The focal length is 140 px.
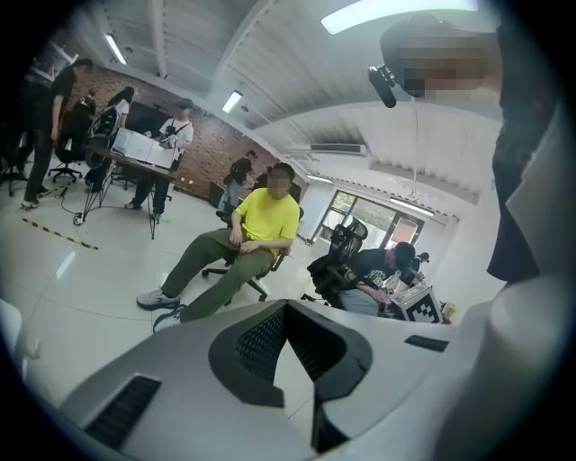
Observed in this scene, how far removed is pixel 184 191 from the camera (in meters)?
3.385

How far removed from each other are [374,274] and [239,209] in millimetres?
1335

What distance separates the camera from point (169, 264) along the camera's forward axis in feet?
3.385

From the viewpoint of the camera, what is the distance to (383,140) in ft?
6.558

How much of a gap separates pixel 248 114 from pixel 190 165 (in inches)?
86.71

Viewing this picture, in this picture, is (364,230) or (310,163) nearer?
(364,230)

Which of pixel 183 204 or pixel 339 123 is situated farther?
pixel 183 204

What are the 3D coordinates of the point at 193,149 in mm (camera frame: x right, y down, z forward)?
(-2633, -2286, 3111)

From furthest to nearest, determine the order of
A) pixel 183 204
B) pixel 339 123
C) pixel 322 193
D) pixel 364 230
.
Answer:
pixel 322 193, pixel 183 204, pixel 339 123, pixel 364 230

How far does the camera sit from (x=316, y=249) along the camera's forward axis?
4355 mm

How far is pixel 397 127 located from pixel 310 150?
2.171m

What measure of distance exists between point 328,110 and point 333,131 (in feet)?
2.878

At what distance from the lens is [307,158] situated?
4.004 metres

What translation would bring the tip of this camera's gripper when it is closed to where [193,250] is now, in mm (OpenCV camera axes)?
(-633, 81, 694)

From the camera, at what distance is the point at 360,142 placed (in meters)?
2.445

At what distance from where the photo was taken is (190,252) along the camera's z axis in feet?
2.609

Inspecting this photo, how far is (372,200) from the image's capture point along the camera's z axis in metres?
4.628

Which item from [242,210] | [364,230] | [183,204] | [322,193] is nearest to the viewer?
[242,210]

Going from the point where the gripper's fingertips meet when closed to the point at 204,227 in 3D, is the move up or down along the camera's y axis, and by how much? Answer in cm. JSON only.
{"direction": "up", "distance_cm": 11.0}

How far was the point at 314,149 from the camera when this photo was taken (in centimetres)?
313.4

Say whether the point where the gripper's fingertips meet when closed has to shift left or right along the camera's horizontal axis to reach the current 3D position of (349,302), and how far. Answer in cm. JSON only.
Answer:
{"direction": "right", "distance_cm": 49.1}

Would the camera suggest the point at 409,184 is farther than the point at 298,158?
No

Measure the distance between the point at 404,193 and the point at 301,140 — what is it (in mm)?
3447

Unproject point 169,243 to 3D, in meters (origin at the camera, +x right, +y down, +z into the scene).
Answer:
(-1.334, 0.148, 1.277)

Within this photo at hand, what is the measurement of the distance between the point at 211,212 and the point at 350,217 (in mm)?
4614

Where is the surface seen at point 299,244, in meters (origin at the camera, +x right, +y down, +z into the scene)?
(0.415, 0.477, 4.665)

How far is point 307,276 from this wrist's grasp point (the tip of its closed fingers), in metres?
2.466
